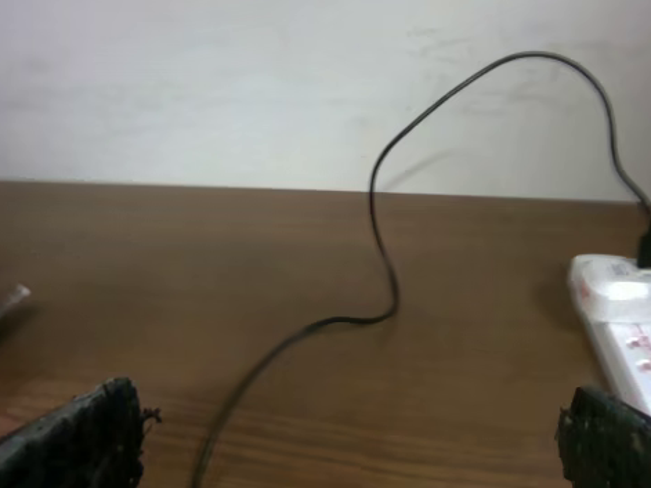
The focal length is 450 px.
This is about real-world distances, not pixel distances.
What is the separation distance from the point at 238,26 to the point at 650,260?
0.526 meters

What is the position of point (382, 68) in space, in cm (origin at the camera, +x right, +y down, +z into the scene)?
(7.3, -22.4, 56.5)

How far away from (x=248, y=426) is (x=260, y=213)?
0.336 m

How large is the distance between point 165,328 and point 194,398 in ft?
0.309

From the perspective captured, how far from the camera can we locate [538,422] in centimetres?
28.6

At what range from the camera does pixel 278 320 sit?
0.399 meters

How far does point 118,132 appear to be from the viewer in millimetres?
679

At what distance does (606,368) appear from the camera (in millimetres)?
319

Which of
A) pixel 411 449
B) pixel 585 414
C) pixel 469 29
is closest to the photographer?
pixel 585 414

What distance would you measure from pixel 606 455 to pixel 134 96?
69.9 centimetres

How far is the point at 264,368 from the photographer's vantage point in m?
0.348

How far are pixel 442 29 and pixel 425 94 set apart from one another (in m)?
0.079

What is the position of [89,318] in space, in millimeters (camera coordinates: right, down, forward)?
(-211, 67, 416)

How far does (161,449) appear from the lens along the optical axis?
291 mm

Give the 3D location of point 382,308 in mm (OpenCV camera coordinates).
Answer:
(52, 59, 404)

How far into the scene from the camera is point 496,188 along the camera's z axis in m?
0.606

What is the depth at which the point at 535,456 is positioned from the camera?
0.871 ft

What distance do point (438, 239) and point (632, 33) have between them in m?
0.329

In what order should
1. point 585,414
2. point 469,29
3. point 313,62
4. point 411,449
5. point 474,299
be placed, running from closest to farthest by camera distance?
point 585,414
point 411,449
point 474,299
point 469,29
point 313,62

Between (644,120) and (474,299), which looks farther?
(644,120)

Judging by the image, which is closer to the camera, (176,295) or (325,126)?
(176,295)

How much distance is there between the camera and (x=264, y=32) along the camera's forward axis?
1.880 feet

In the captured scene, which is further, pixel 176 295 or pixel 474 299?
pixel 176 295
